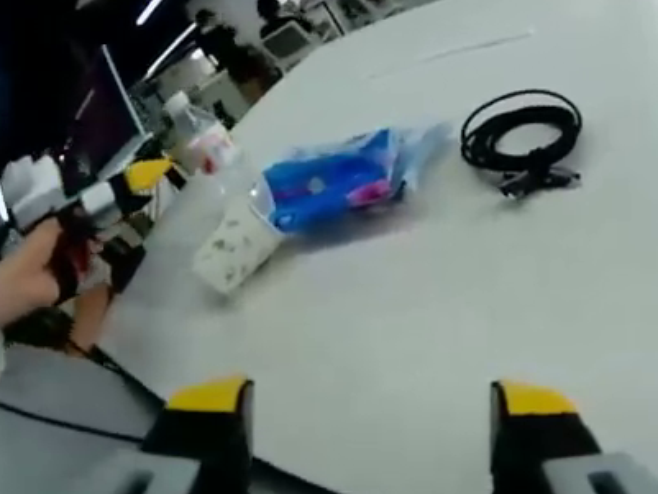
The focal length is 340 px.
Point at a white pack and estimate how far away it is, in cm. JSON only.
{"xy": [233, 245], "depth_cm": 28.9}
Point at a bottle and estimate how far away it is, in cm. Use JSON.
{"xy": [202, 137], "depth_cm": 38.5}
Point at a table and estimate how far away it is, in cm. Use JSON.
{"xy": [650, 261], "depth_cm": 14.7}
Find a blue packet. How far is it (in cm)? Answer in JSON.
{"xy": [340, 178], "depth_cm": 31.0}
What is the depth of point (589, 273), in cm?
16.6
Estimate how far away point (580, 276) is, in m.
0.17
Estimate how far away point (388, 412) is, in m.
0.17
